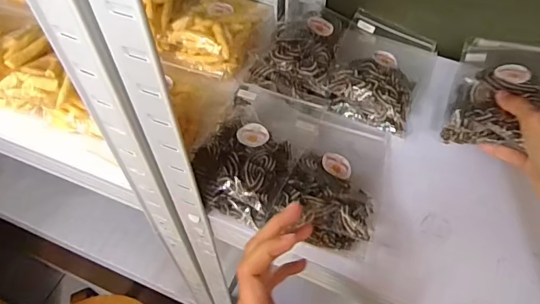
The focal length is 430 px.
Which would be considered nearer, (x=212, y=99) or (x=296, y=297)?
(x=212, y=99)

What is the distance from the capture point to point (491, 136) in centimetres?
40.4

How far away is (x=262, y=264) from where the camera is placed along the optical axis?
269 millimetres

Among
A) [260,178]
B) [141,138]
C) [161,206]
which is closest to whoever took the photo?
[141,138]

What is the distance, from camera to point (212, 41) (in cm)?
46.2

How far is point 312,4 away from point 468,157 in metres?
0.252

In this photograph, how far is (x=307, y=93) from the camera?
18.02 inches

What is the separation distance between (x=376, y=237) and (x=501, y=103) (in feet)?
0.536

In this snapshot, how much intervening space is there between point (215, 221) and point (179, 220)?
0.185 feet

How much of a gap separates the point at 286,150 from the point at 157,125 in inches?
5.24

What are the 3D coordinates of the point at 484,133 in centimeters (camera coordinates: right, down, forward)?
(20.2, -1.7, 40.7)

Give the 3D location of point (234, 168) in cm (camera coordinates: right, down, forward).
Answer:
(-3.1, 1.4, 36.8)

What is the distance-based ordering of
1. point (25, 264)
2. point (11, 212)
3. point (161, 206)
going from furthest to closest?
point (25, 264) → point (11, 212) → point (161, 206)

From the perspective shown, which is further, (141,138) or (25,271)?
(25,271)

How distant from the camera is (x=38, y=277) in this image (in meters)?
1.325

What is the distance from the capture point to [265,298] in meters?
0.270

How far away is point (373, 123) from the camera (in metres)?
0.448

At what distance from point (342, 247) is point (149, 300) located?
1.021 m

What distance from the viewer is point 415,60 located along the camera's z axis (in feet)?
1.664

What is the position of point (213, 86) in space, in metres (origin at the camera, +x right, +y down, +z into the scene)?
(-0.061, -0.071, 0.470)

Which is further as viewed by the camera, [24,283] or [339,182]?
[24,283]

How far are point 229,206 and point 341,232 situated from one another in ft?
0.329

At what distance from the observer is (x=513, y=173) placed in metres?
0.408
